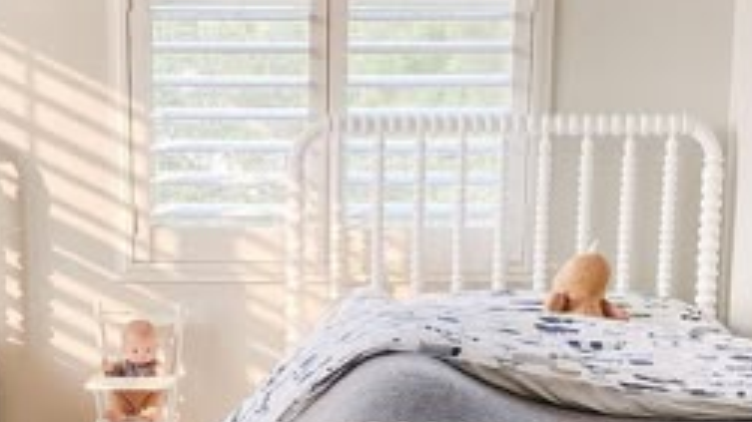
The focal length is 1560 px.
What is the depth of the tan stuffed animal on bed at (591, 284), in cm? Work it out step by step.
Opposite edges: (545, 306), (624, 306)
True size ≈ 16.1 cm
Size in pixels = 624 - 545 = 79 px
Depth = focal length × true size / size in pixels = 1560 × 16.1 / 79 = 317.9 cm
